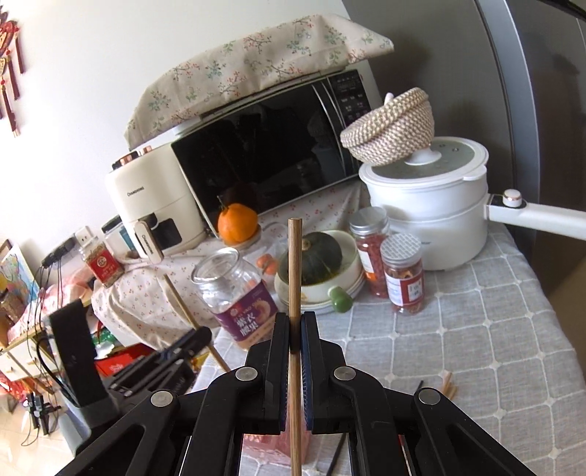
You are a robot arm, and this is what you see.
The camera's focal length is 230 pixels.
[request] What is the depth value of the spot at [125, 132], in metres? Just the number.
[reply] 0.433
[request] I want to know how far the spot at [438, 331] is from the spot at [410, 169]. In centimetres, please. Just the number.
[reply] 25.7
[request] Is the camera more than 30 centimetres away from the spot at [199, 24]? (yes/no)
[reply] Yes
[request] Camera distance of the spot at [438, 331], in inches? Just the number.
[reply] 13.4
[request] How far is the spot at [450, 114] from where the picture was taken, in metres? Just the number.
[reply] 0.513
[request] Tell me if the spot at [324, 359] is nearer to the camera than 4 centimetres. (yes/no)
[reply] No
